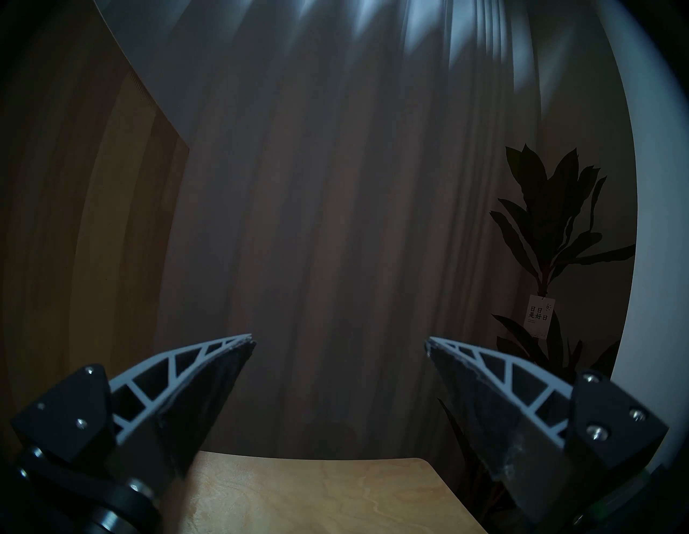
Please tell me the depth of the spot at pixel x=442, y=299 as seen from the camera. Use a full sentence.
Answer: From the viewpoint of this photo, the spot at pixel x=442, y=299 is 99.5 cm away.
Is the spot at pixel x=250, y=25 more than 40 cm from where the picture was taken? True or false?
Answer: true
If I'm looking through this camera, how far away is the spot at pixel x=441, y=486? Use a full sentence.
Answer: The spot at pixel x=441, y=486 appears at a camera distance of 32.3 cm.
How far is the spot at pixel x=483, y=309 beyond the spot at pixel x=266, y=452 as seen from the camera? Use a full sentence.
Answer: The depth of the spot at pixel x=483, y=309 minus the depth of the spot at pixel x=266, y=452 comes out to 18.2 cm.
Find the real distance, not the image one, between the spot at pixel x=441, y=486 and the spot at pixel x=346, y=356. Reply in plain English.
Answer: Straight-line distance, the spot at pixel x=441, y=486 to the spot at pixel x=346, y=356: 61.7 cm.
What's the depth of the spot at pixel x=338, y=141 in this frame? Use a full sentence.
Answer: From where the picture was taken, the spot at pixel x=338, y=141 is about 89.1 cm away.
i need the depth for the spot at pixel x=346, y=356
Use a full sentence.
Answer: Along the camera's viewing axis, the spot at pixel x=346, y=356 is 92.7 cm out.
